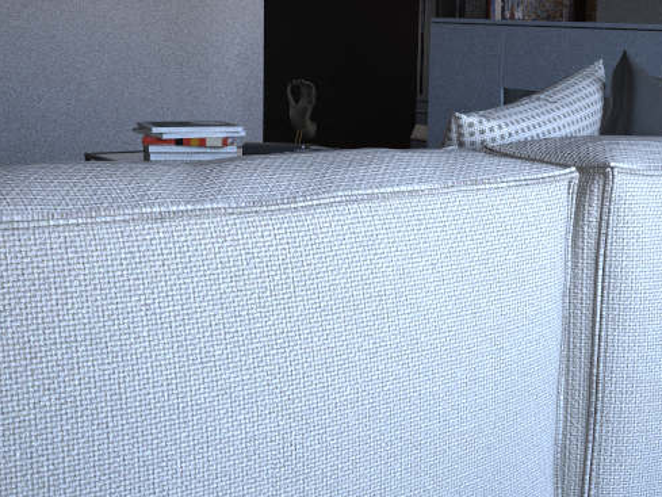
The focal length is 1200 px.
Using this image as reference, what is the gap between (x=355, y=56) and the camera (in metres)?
8.98

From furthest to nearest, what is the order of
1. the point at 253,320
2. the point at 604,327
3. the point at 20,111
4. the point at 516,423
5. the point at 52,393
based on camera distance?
the point at 20,111
the point at 604,327
the point at 516,423
the point at 253,320
the point at 52,393

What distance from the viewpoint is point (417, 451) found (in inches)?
53.5

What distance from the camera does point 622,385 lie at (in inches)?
62.2

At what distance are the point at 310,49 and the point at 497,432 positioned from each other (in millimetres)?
8260

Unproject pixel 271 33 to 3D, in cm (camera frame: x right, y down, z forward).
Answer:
(-49, -178, 999)

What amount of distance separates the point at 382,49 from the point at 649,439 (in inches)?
286

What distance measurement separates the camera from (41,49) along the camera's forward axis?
252 inches

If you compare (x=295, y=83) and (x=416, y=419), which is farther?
(x=295, y=83)

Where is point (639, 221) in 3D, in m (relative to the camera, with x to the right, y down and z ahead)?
(0.41, -0.04, 1.55)

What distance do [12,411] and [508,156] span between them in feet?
2.69

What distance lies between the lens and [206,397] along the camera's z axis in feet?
3.97

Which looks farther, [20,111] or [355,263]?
[20,111]

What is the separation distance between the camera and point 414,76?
8.38 meters

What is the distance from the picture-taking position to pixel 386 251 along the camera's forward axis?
133 cm

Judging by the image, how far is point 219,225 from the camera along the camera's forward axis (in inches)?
48.7

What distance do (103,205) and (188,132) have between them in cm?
230

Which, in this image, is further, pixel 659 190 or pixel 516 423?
pixel 659 190

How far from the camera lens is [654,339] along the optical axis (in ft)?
5.19

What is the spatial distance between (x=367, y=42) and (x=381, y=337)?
302 inches

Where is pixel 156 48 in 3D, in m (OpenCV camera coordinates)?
(-0.96, -1.11, 6.74)

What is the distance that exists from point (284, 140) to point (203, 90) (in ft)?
4.36

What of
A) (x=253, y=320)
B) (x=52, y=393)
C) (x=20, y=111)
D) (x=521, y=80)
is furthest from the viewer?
(x=20, y=111)
